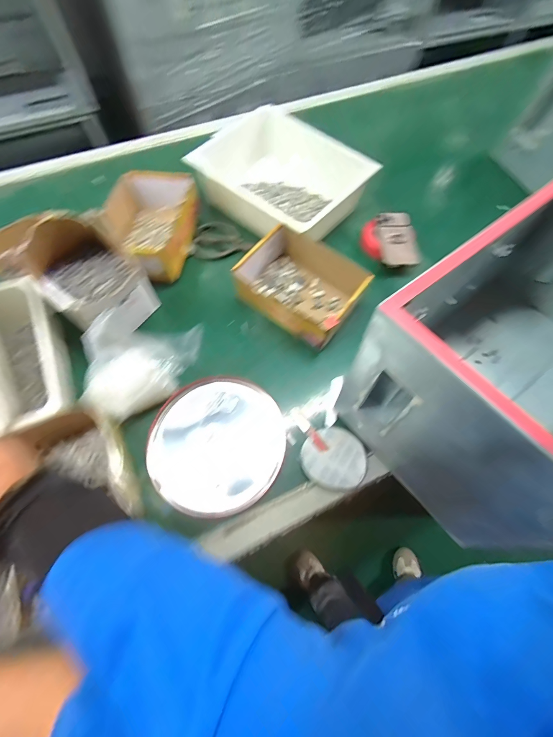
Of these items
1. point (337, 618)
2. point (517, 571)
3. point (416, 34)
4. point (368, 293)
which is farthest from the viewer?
point (416, 34)

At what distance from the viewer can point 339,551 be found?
1.132 m

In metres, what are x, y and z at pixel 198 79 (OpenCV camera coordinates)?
(-0.232, -0.865, 0.981)

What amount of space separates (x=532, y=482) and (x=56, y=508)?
1.525ft

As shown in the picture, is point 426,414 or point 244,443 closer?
point 426,414

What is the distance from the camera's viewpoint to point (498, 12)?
4.542 ft

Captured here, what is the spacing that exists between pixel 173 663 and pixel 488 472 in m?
0.352

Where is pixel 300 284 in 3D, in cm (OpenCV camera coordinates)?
(5.3, -18.8, 73.4)

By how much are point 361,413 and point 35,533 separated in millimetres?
447

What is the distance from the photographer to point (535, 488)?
0.323m

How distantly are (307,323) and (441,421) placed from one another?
12.11 inches

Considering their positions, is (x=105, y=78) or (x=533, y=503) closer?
(x=533, y=503)

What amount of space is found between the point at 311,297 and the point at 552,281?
0.509 meters

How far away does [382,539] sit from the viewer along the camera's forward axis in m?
1.127

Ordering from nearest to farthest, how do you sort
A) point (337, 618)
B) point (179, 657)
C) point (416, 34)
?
point (179, 657) → point (337, 618) → point (416, 34)

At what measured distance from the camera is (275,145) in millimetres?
875

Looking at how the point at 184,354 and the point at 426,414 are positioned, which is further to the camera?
the point at 184,354

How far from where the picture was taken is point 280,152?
0.881 metres

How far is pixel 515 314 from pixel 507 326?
32 mm

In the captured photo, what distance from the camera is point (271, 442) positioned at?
0.614 m

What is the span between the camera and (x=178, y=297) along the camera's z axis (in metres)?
0.744

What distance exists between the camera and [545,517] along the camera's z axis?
0.333m

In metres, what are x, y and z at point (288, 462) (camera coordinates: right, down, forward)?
(0.021, 0.172, 0.598)
